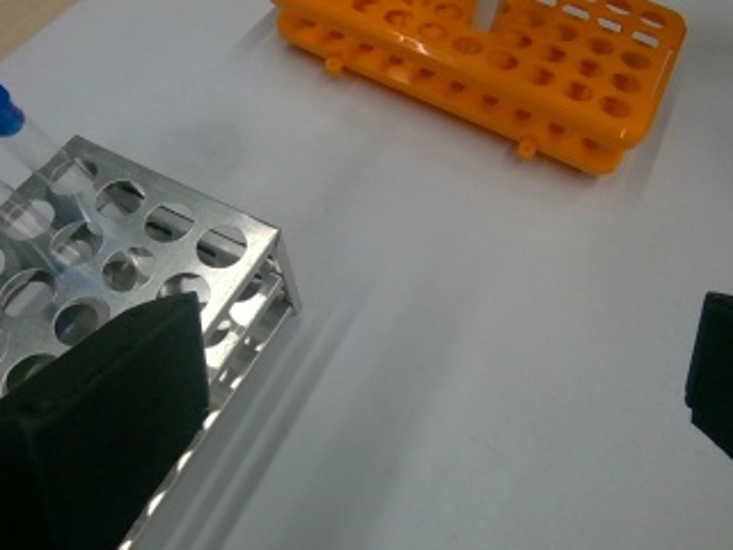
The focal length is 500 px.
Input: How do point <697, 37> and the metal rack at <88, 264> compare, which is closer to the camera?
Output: The metal rack at <88, 264> sits closer.
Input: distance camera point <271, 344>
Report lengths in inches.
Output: Somewhere near 9.9 in.
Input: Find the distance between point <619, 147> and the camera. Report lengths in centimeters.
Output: Looks like 26.2 cm.
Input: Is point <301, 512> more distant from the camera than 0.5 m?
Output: No.
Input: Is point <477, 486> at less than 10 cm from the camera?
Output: No.
